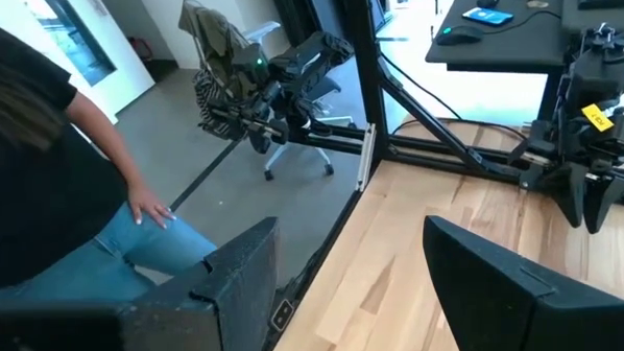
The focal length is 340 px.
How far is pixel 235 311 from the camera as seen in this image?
66mm

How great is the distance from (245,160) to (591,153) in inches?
84.01

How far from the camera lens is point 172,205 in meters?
2.266

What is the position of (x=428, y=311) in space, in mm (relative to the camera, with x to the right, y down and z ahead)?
(190, 222, 544)

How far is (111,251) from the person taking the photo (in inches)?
37.95

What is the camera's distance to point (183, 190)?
2369mm

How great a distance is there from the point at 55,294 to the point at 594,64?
121.9 cm

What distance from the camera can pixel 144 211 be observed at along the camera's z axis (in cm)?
99.7

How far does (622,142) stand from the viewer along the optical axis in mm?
383

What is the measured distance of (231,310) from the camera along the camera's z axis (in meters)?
0.064

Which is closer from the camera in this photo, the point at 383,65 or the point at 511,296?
the point at 511,296

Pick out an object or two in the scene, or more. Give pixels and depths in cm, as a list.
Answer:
- person [46, 171]: 77.8 cm

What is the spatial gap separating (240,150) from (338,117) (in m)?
0.755

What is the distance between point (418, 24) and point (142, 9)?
2.901 meters

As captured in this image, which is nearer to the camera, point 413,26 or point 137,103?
point 413,26

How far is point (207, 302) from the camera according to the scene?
0.057 m

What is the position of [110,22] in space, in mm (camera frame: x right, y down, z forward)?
(-2026, -1536, 3415)
